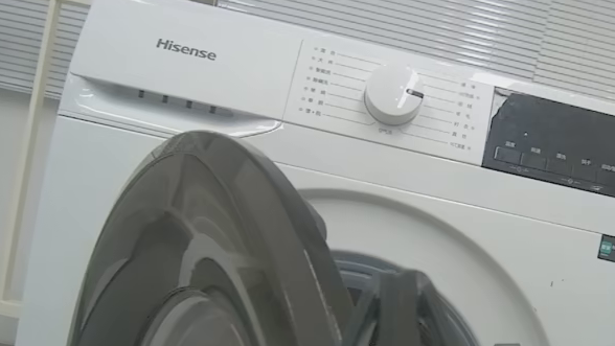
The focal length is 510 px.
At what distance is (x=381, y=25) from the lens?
1283 millimetres

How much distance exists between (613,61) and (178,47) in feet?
3.787

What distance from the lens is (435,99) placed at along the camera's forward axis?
463 millimetres

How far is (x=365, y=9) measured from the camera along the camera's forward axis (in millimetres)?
1288

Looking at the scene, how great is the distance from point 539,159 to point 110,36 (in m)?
0.405

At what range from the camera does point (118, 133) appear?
0.481 meters

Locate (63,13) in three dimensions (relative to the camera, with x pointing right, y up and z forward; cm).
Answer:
(-55.0, 36.3, 127.9)

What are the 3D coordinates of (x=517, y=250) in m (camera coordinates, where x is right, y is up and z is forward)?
(0.192, -0.072, 0.444)

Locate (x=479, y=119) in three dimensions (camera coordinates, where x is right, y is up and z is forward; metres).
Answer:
(0.159, 0.050, 0.458)

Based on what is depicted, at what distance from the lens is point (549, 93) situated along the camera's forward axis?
46.4cm

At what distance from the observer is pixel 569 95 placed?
464mm

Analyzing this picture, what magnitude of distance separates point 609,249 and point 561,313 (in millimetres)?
76

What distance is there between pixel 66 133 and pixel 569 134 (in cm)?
45.6

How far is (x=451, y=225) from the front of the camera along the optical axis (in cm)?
44.7

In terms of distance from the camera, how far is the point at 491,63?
4.053 ft

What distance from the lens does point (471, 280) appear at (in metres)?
0.457

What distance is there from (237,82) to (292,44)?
0.195ft

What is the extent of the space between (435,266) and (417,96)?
0.514ft
